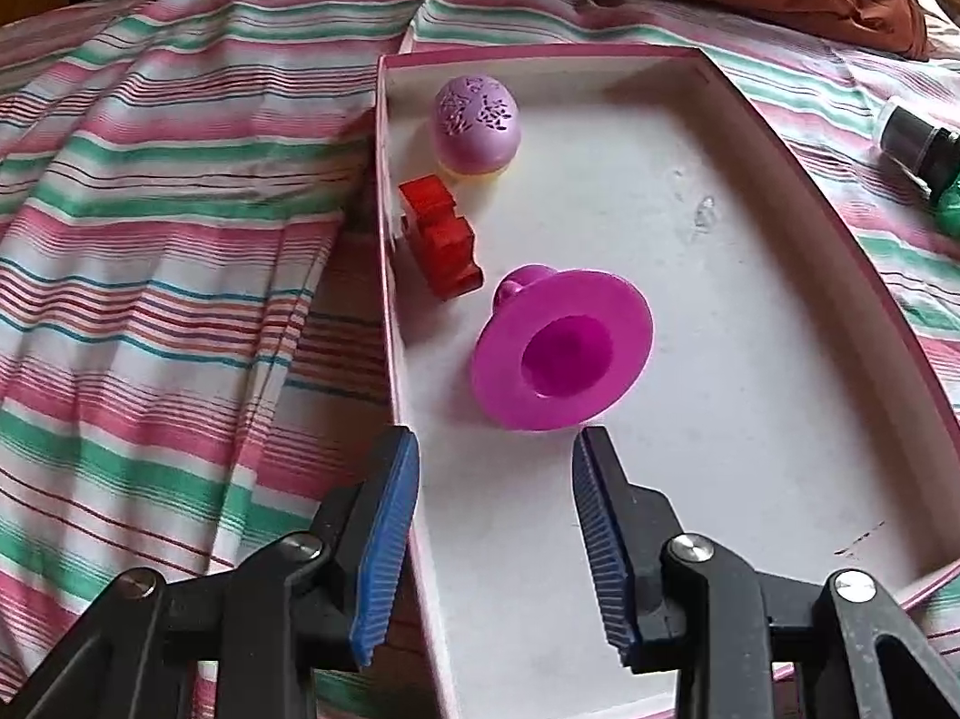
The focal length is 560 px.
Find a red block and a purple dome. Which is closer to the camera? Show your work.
Red block: pixel (441, 240), depth ~ 18.7 cm
Purple dome: pixel (478, 123), depth ~ 22.7 cm
Depths: 18.7 < 22.7
Closer: red block
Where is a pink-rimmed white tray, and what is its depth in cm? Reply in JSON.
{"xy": [853, 258], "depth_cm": 19.4}
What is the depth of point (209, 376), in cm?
18.2
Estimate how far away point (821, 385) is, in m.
0.185
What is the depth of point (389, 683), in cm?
12.5
